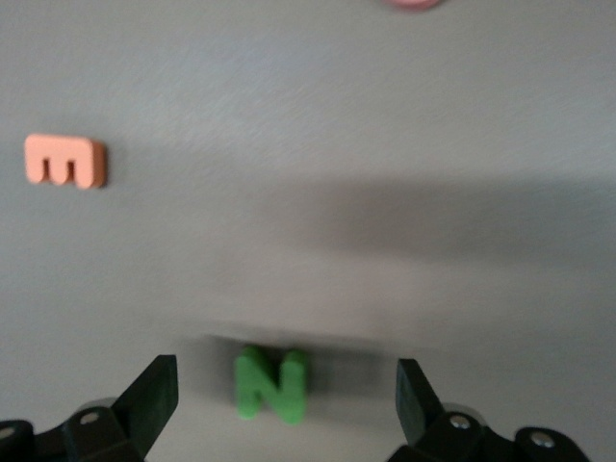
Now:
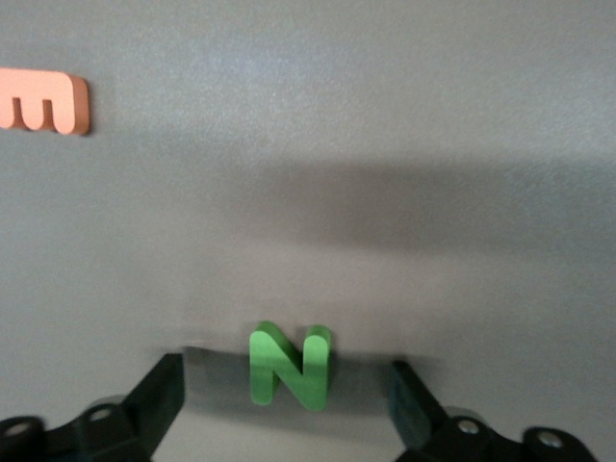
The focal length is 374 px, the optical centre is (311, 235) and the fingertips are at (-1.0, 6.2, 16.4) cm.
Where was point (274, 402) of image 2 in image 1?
[260, 413]
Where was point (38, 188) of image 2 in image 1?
[60, 230]
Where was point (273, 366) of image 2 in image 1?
[255, 387]
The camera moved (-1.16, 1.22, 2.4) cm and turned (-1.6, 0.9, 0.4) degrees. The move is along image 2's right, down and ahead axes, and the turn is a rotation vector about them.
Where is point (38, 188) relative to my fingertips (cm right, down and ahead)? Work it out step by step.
In image 1: (60, 230)
Lens distortion: small
With the camera's turn undone = (60, 230) rotated by (1.6, -0.9, -0.4) degrees = (51, 221)
Parallax in y = 221 - 188 = 33 px
Pixels from centre = 221 - 235 = -14 px
Depth = (focal length * move down - pixels from centre * move ahead) / parallax = (374 * 1.22 - (-14) * 2.4) / 33 = (456.28 - (-33.6)) / 33 = 489.88 / 33 = 14.8 cm
Right of the camera = (x - centre x) * depth / focal length = (38 - 311) * 14.8 / 374 = -10.8 cm
Down from the camera = (y - centre y) * depth / focal length = (188 - 235) * 14.8 / 374 = -1.9 cm
Offset = (right, down, depth) - fingertips = (-10.8, -1.9, 14.8) - (-1.0, 6.2, 16.4) = (-9.8, -8.1, -1.6) cm
Between the fingers? no
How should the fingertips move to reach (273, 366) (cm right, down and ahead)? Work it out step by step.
In image 1: (255, 387)
Lens distortion: small
With the camera's turn undone = (255, 387) rotated by (1.6, -0.9, -0.4) degrees = (251, 376)
Parallax in x = 251 - 273 = -22 px
Pixels from centre = 251 - 311 = -60 px
Depth = (focal length * move right - pixels from centre * move ahead) / parallax = (374 * (-1.16) - (-60) * 2.4) / (-22) = (-433.84 - (-144)) / (-22) = -289.84 / (-22) = 13.2 cm
Right of the camera = (x - centre x) * depth / focal length = (273 - 311) * 13.2 / 374 = -1.3 cm
Down from the camera = (y - centre y) * depth / focal length = (366 - 235) * 13.2 / 374 = 4.6 cm
Offset = (right, down, depth) - fingertips = (-1.3, 4.6, 13.2) - (-1.0, 6.2, 16.4) = (-0.3, -1.6, -3.2) cm
Between the fingers? no
